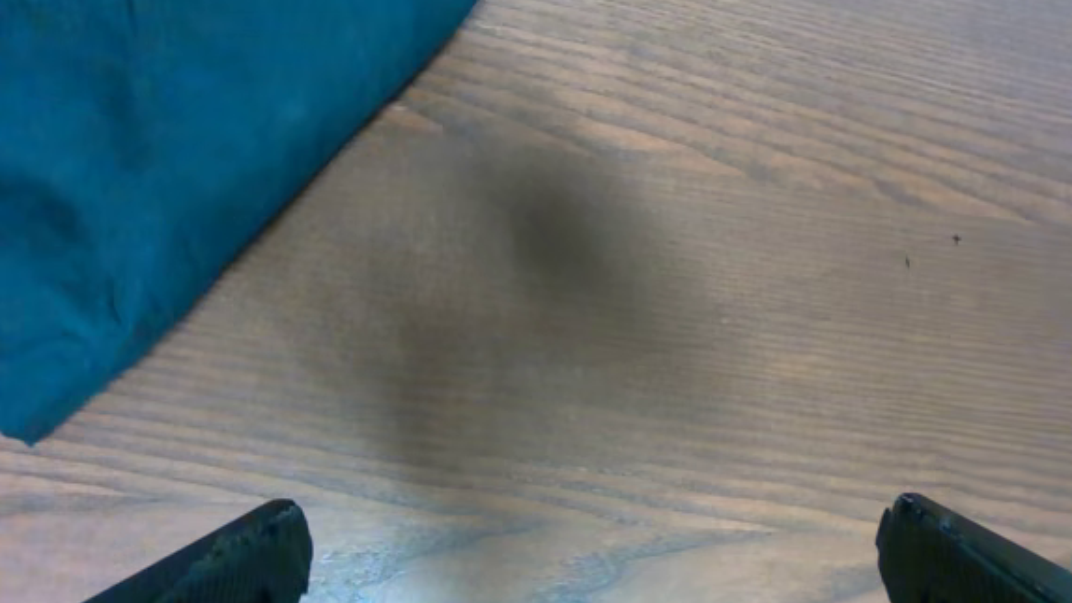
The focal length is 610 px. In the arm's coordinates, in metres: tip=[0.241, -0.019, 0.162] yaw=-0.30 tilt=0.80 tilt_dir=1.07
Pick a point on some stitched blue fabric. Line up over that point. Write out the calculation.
Stitched blue fabric: at (187, 86)
Going straight down, the gripper lands at: (509, 518)
Gap right in the image ~ -0.142 m
Gap up in the image ~ 0.165 m
Image right, in the arm's axes = (cos(yaw), sin(yaw)) = (cos(-0.30), sin(-0.30)) = (0.955, -0.296)
Image up, in the arm's axes = (-sin(yaw), cos(yaw)) = (0.296, 0.955)
Move = gap right * image right + gap up * image up = -0.142 * (0.955, -0.296) + 0.165 * (0.296, 0.955) = (-0.087, 0.200) m
Goal = tip + move = (0.241, -0.019) + (-0.087, 0.200) = (0.154, 0.181) m
Distance to move = sqrt((-0.087)**2 + 0.200**2) = 0.218 m
Lined up before the move (within 0.02 m)? 0.218 >= 0.02, so no
